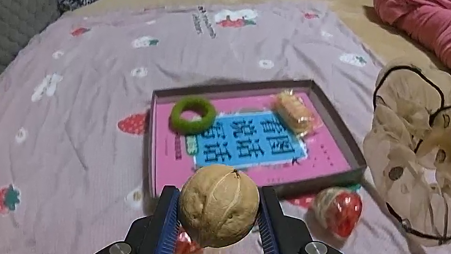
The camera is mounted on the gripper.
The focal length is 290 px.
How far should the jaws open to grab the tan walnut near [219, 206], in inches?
About 1.2 in across.

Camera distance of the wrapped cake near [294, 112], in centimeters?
I'd say 47.0 cm.

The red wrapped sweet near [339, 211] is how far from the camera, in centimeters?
Approximately 30.1 cm.

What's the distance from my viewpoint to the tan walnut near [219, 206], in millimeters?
I'd estimate 104 mm.

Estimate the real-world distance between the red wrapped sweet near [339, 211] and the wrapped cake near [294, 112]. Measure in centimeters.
I'd say 20.5 cm.

